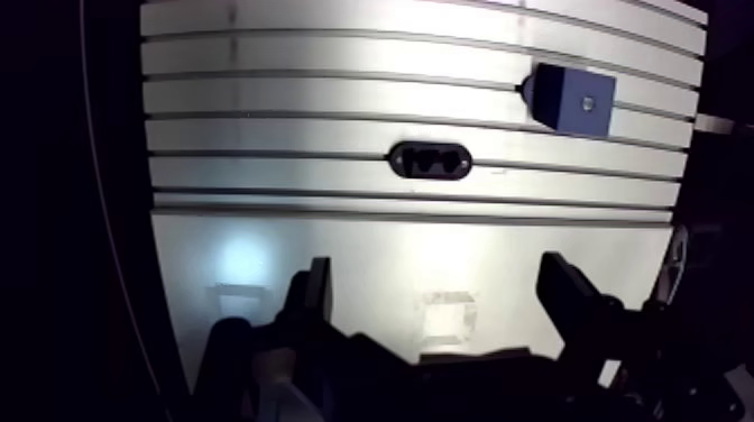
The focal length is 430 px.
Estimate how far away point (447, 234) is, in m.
0.56
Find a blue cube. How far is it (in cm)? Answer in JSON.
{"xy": [571, 99], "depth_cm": 43.2}
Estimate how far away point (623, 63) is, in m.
0.48
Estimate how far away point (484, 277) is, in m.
0.59
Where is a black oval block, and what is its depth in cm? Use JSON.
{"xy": [429, 161], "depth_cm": 51.2}
